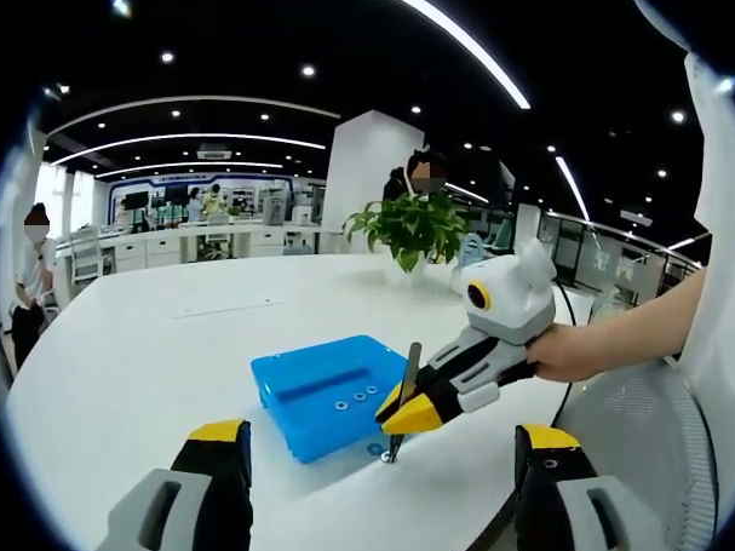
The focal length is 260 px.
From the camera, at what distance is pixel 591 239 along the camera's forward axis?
3.809m

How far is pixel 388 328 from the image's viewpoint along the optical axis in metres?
0.507

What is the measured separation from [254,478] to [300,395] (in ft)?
0.416

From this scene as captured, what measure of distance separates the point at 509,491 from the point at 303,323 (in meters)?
0.437

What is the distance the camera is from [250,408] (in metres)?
0.244

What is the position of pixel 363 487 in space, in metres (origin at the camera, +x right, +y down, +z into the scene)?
(-0.007, 0.182, 0.165)

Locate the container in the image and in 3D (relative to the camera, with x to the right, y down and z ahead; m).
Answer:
(303, 383), at (-0.082, 0.132, 0.291)

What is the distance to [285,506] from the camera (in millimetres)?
134

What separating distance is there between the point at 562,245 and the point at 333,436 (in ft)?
19.734

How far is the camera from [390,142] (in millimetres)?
2887

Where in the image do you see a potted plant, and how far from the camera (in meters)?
[411, 228], 0.697 meters

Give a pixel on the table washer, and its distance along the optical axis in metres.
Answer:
(389,452), 0.197 metres

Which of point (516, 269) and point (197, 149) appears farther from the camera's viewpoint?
point (197, 149)

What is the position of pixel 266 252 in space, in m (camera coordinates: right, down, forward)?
(-1.087, -0.264, 2.611)

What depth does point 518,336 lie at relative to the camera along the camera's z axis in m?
0.168

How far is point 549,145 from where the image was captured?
2493 millimetres

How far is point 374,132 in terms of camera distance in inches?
108.70

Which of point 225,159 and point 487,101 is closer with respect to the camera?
point 487,101

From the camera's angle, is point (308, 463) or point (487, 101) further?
point (487, 101)

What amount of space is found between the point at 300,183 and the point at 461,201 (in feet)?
11.015
